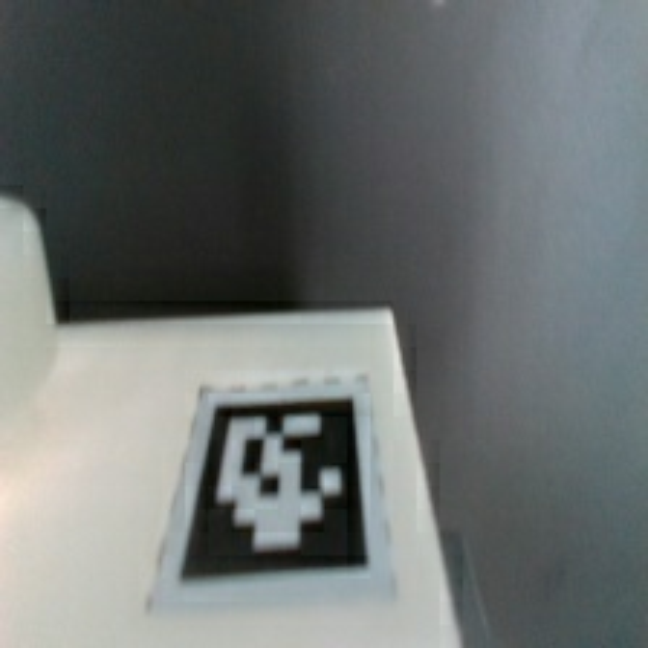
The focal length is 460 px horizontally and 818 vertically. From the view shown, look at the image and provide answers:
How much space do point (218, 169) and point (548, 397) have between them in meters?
0.09

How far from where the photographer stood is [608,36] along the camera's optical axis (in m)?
0.10

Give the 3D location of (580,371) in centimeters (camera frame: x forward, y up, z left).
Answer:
(11.4, -0.7, -6.2)

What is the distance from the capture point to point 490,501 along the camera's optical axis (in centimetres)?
12.0

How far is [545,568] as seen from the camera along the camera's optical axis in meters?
0.13

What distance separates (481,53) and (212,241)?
59mm

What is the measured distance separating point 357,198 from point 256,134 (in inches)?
0.88

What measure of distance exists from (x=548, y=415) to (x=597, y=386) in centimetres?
1.3

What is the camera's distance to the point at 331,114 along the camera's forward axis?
0.303ft

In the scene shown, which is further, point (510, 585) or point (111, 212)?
point (510, 585)

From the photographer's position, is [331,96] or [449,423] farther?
[449,423]

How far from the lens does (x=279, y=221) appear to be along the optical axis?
0.10 metres

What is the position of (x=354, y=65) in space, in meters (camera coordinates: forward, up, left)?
(0.090, 0.028, -0.005)

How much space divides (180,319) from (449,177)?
60mm

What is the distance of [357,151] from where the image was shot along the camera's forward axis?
95mm

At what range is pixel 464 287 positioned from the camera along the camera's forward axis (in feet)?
0.34

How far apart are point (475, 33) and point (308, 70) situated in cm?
3.4

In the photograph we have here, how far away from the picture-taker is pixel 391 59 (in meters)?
0.09

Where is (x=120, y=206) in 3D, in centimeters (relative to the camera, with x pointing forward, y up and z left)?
(9.2, 1.3, 4.2)

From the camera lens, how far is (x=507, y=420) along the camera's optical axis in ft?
0.38

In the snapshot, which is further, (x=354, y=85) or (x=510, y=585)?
(x=510, y=585)
